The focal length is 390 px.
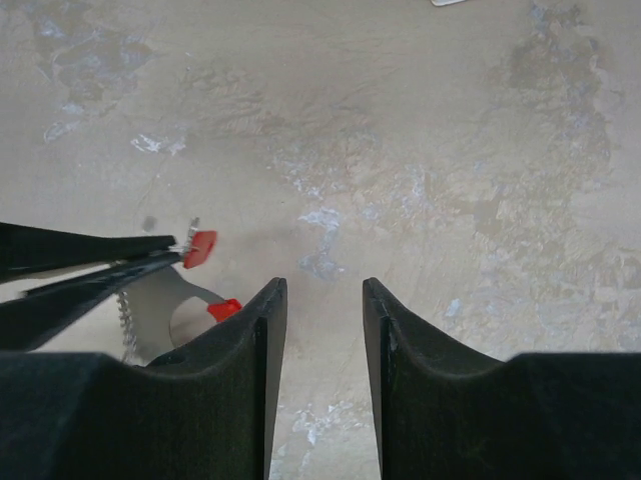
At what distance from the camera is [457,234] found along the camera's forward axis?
0.317 metres

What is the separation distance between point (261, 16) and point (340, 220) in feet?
0.615

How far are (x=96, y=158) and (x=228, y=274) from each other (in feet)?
0.487

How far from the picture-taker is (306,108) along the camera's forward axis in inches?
12.83

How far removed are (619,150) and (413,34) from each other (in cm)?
19.6

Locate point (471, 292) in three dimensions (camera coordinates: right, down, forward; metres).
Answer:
(0.115, 0.038, 0.314)

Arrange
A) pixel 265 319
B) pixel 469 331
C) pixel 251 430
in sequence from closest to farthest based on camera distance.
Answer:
pixel 251 430 → pixel 265 319 → pixel 469 331

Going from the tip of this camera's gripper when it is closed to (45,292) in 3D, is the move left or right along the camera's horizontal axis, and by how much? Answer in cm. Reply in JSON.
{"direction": "left", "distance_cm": 9.6}

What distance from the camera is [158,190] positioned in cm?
32.2

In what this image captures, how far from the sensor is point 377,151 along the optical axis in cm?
32.3

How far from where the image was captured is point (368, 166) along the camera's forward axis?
1.057 feet

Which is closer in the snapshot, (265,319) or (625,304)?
(265,319)

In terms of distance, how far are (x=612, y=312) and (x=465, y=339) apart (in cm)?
12.1

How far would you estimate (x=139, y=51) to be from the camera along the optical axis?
33.1 centimetres

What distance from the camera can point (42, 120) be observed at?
1.074ft

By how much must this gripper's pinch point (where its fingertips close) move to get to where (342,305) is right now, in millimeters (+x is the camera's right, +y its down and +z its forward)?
(13, 32, 165)

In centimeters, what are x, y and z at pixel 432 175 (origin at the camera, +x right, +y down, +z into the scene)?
(8.6, -5.7, 32.1)

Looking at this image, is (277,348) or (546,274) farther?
(546,274)

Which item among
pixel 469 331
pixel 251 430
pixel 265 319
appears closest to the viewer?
pixel 251 430

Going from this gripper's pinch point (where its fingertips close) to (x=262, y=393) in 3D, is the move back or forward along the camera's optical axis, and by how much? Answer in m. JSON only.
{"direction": "back", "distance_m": 0.058}

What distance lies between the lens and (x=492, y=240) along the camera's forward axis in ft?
1.040

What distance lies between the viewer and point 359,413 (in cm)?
30.8

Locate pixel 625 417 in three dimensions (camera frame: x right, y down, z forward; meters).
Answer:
(0.024, 0.014, 0.031)

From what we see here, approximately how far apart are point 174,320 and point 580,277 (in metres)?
0.328

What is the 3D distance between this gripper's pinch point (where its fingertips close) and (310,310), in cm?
16.9

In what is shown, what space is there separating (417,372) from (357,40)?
328mm

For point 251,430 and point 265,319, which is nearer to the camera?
point 251,430
